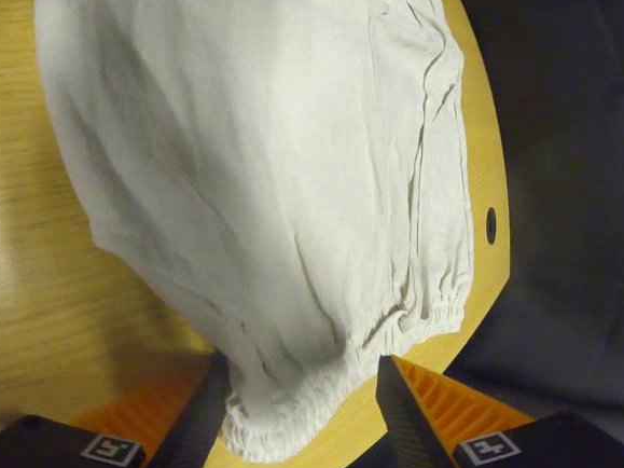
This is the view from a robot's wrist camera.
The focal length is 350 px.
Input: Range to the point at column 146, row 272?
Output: 114 millimeters
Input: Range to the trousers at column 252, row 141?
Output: 133 millimeters
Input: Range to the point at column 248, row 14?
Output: 124 millimeters
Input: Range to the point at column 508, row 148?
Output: 517 millimeters
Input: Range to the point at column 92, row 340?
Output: 99 millimeters
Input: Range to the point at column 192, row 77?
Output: 113 millimeters
